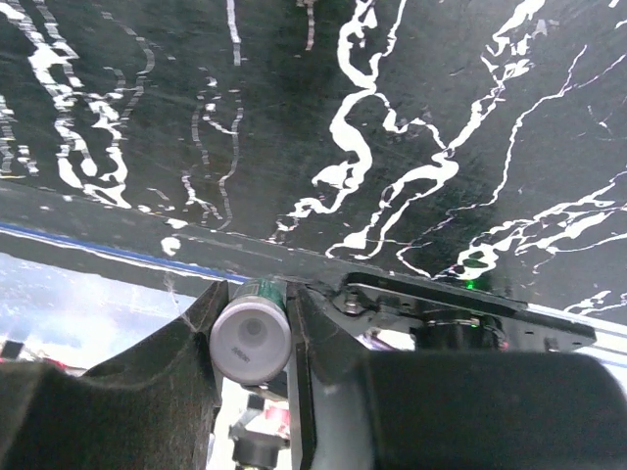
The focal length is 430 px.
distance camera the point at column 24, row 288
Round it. about 17 inches
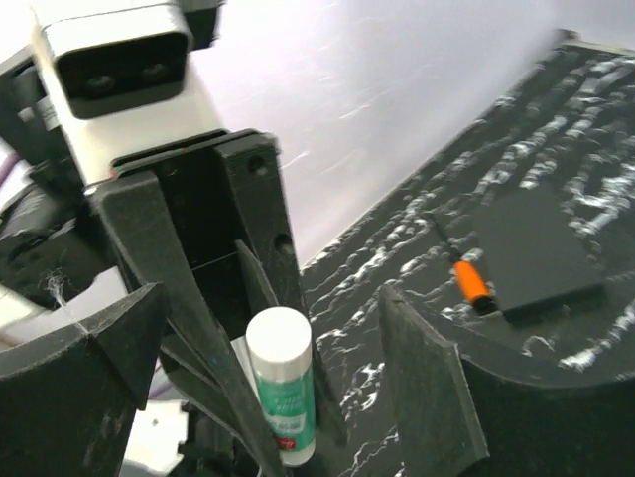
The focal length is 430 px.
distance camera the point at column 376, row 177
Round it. about 30 inches
